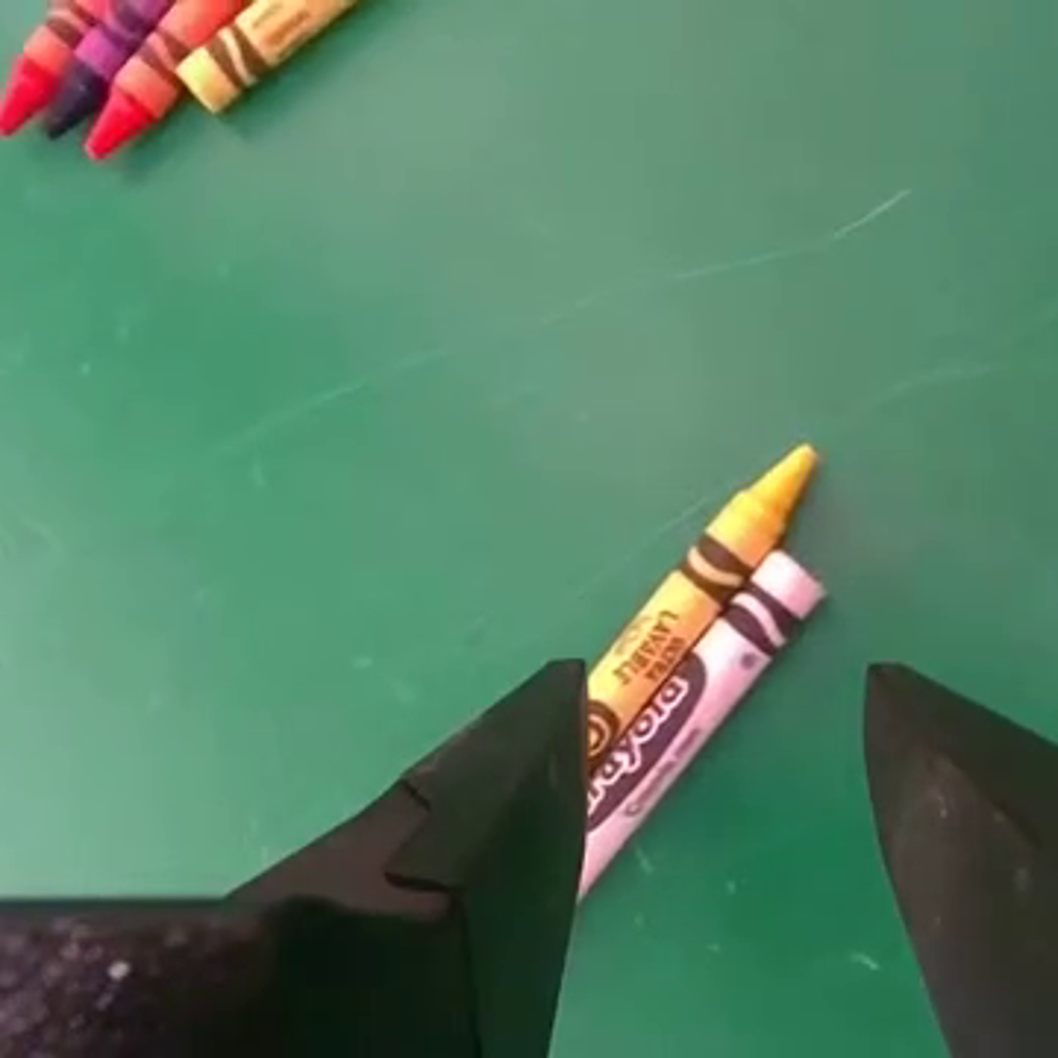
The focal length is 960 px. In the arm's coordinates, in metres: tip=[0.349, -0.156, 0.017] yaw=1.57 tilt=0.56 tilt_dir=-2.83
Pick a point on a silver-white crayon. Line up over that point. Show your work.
Silver-white crayon: pixel (689, 730)
Going straight down, the gripper lands at: (742, 704)
Offset right in the image ≈ -0.007 m
Offset up in the image ≈ -0.003 m
Image right, in the arm's axes = (cos(yaw), sin(yaw)) = (cos(1.57), sin(1.57)) = (0.001, 1.000)
Image up, in the arm's axes = (-sin(yaw), cos(yaw)) = (-1.000, 0.001)
Move = offset right × image right + offset up × image up = -0.007 × (0.001, 1.000) + (-0.003) × (-1.000, 0.001) = (0.003, -0.007) m
Goal = tip + move = (0.349, -0.156) + (0.003, -0.007) = (0.352, -0.163) m
Length of the move = √(0.003² + (-0.007)²) = 0.008 m
Lined up to begin with (within 0.02 m)? 0.008 < 0.02, so yes
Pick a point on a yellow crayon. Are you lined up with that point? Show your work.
Yellow crayon: pixel (703, 574)
Going straight down, the gripper lands at: (742, 704)
Offset right in the image ≈ -0.005 m
Offset up in the image ≈ 0.017 m
Image right, in the arm's axes = (cos(yaw), sin(yaw)) = (cos(1.57), sin(1.57)) = (0.001, 1.000)
Image up, in the arm's axes = (-sin(yaw), cos(yaw)) = (-1.000, 0.001)
Move = offset right × image right + offset up × image up = -0.005 × (0.001, 1.000) + 0.017 × (-1.000, 0.001) = (-0.017, -0.005) m
Goal = tip + move = (0.349, -0.156) + (-0.017, -0.005) = (0.332, -0.161) m
Length of the move = √((-0.017)² + (-0.005)²) = 0.018 m
Lined up (within 0.02 m)? 0.018 < 0.02, so yes
